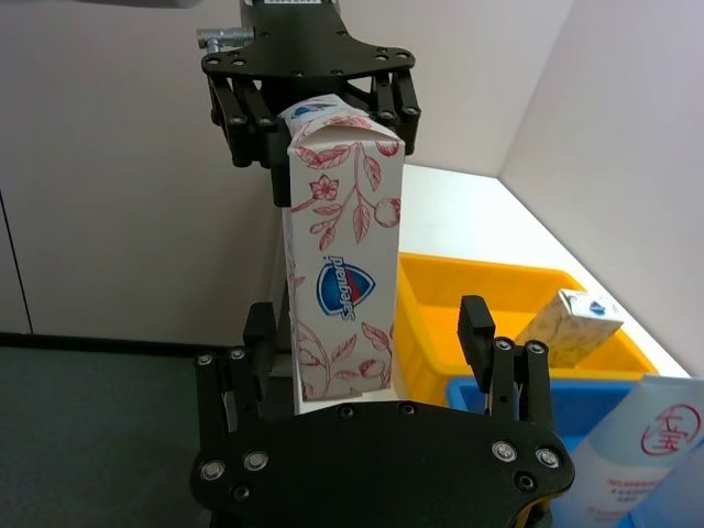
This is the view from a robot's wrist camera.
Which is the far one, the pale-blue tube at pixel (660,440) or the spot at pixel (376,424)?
The pale-blue tube at pixel (660,440).
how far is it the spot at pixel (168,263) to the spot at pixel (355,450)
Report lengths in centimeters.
104 centimeters.
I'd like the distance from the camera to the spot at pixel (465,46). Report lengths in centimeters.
84 centimeters.
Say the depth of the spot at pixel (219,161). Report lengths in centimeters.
90 centimeters.
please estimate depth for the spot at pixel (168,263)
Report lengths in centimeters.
105 centimeters.
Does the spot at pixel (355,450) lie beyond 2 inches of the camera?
Yes.
